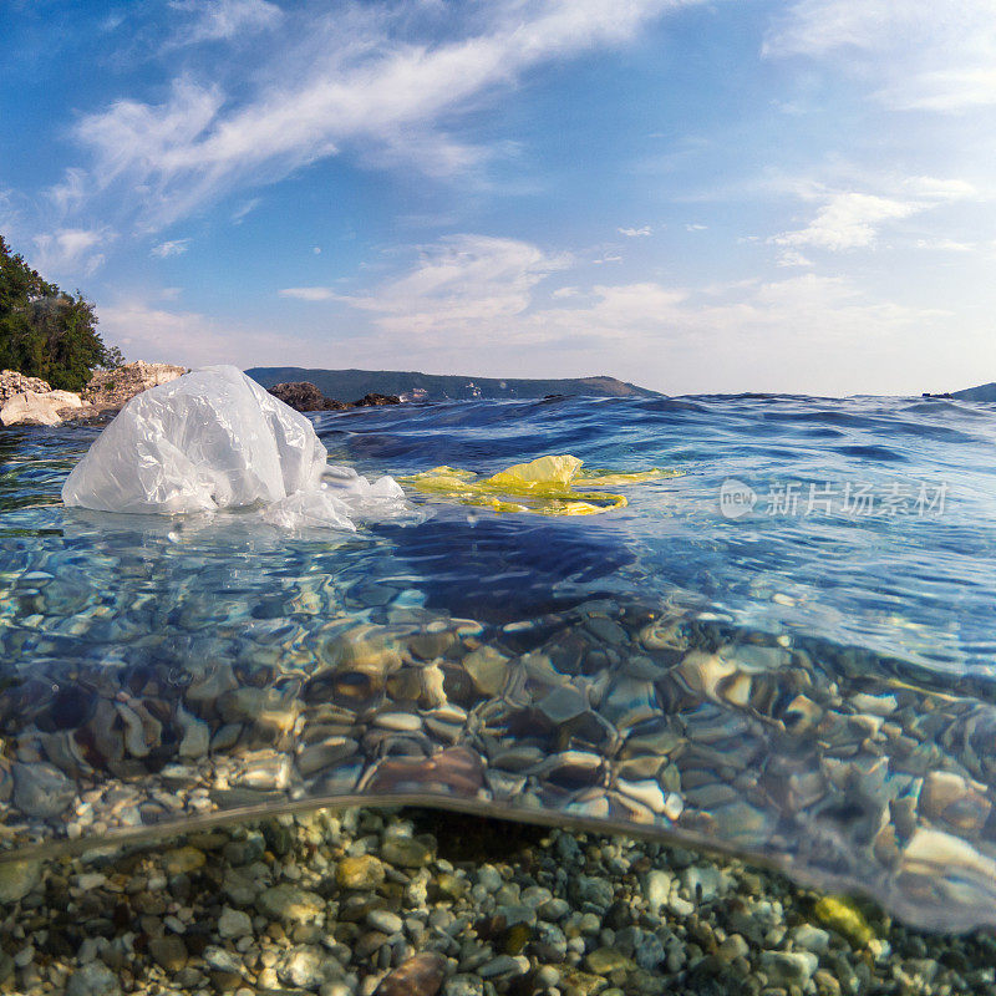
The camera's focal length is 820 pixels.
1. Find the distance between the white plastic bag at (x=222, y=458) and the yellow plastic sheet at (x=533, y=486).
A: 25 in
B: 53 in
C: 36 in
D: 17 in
D: 17 in
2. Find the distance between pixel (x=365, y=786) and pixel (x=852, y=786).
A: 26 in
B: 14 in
B: 14 in
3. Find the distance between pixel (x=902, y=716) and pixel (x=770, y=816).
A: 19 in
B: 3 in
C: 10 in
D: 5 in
D: 5 in
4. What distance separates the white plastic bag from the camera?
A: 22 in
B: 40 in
B: 40 in
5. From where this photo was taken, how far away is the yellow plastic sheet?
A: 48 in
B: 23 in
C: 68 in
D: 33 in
A: 48 in
